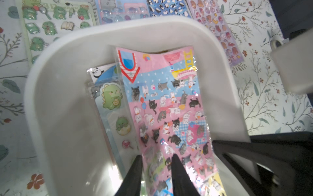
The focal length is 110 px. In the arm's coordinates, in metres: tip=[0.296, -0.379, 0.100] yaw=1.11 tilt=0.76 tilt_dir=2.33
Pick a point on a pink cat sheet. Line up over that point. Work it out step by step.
Pink cat sheet: pixel (165, 105)
Spot straight below the gripper: (154, 157)
Gap right in the image ≈ 0.012 m
Gap up in the image ≈ 0.046 m
Image right, in the arm's axes = (cos(yaw), sin(yaw)) = (cos(1.11), sin(1.11)) = (0.445, 0.896)
Image up, in the arm's axes = (-sin(yaw), cos(yaw)) = (-0.896, 0.445)
Move = gap right × image right + gap up × image up = 0.012 × (0.445, 0.896) + 0.046 × (-0.896, 0.445) = (-0.036, 0.031) m
New position = tip + move = (0.296, -0.379) + (-0.036, 0.031) = (0.260, -0.348) m
Distance to move = √((-0.036)² + 0.031²) = 0.048 m
Lined up before moving (within 0.02 m)? 0.048 ≥ 0.02, so no
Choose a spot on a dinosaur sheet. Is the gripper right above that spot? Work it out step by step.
Dinosaur sheet: pixel (112, 101)
Spot straight below the gripper: (154, 157)
Gap right in the image ≈ -0.040 m
Gap up in the image ≈ 0.049 m
Image right, in the arm's axes = (cos(yaw), sin(yaw)) = (cos(1.11), sin(1.11)) = (0.445, 0.896)
Image up, in the arm's axes = (-sin(yaw), cos(yaw)) = (-0.896, 0.445)
Move = gap right × image right + gap up × image up = -0.040 × (0.445, 0.896) + 0.049 × (-0.896, 0.445) = (-0.062, -0.014) m
New position = tip + move = (0.296, -0.379) + (-0.062, -0.014) = (0.234, -0.393) m
Distance to move = √((-0.062)² + (-0.014)²) = 0.064 m
Lined up (within 0.02 m)? 0.064 ≥ 0.02, so no
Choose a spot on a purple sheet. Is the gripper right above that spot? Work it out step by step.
Purple sheet: pixel (218, 28)
Spot straight below the gripper: (154, 157)
Gap right in the image ≈ 0.183 m
Gap up in the image ≈ 0.241 m
Image right, in the arm's axes = (cos(yaw), sin(yaw)) = (cos(1.11), sin(1.11)) = (0.445, 0.896)
Image up, in the arm's axes = (-sin(yaw), cos(yaw)) = (-0.896, 0.445)
Move = gap right × image right + gap up × image up = 0.183 × (0.445, 0.896) + 0.241 × (-0.896, 0.445) = (-0.135, 0.271) m
New position = tip + move = (0.296, -0.379) + (-0.135, 0.271) = (0.161, -0.108) m
Distance to move = √((-0.135)² + 0.271²) = 0.303 m
Lined up (within 0.02 m)? 0.303 ≥ 0.02, so no
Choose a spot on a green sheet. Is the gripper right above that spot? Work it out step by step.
Green sheet: pixel (51, 25)
Spot straight below the gripper: (154, 157)
Gap right in the image ≈ -0.138 m
Gap up in the image ≈ 0.163 m
Image right, in the arm's axes = (cos(yaw), sin(yaw)) = (cos(1.11), sin(1.11)) = (0.445, 0.896)
Image up, in the arm's axes = (-sin(yaw), cos(yaw)) = (-0.896, 0.445)
Move = gap right × image right + gap up × image up = -0.138 × (0.445, 0.896) + 0.163 × (-0.896, 0.445) = (-0.207, -0.051) m
New position = tip + move = (0.296, -0.379) + (-0.207, -0.051) = (0.089, -0.430) m
Distance to move = √((-0.207)² + (-0.051)²) = 0.213 m
Lined up (within 0.02 m)? 0.213 ≥ 0.02, so no
